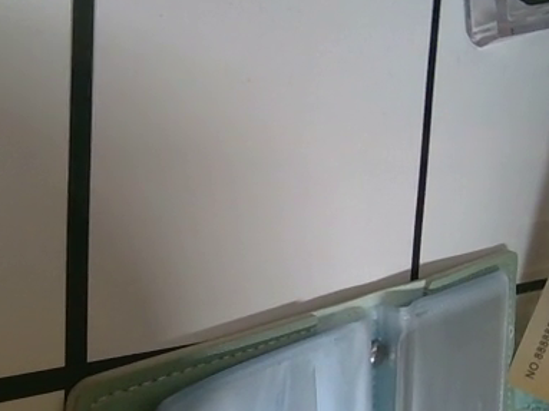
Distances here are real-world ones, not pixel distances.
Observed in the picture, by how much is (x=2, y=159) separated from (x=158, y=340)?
0.139ft

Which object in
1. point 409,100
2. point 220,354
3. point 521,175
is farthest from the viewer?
point 521,175

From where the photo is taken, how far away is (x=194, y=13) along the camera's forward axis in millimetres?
103

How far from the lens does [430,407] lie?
0.16m

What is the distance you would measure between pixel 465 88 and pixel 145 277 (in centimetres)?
11.5

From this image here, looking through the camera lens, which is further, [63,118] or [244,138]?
[244,138]

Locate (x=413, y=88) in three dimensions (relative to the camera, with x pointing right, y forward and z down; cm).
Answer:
(3.6, 15.2, -3.0)

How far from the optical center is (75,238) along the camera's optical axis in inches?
3.50

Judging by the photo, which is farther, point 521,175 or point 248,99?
point 521,175

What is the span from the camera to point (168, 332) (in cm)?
10.3

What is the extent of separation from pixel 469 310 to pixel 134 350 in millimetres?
114

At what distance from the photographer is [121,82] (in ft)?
0.31

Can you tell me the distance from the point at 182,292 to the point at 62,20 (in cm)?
5.1

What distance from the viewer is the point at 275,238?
121 mm

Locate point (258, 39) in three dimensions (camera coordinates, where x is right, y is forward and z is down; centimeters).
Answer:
(-0.3, 11.4, -3.3)

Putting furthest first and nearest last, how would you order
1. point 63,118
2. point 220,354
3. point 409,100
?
point 409,100
point 220,354
point 63,118

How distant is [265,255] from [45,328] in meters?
0.05

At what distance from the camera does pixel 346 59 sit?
0.13 meters

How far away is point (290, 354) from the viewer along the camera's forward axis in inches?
4.91

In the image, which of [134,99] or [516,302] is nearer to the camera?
[134,99]

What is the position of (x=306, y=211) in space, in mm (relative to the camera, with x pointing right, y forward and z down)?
(7, 127, 1)

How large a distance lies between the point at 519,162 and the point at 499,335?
0.192 feet

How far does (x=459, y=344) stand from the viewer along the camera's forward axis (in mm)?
173
